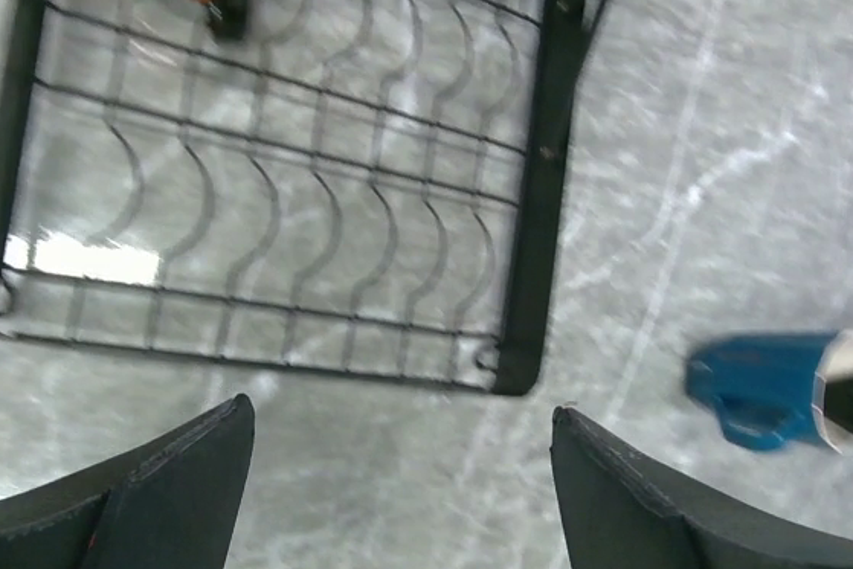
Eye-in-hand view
Input: Is the blue cup inside a full-height crop that spans from the image's right edge to the gripper?
Output: yes
Input: In a 180-degree rotated copy of this photo, is the gripper to the left of the blue cup?
Output: no
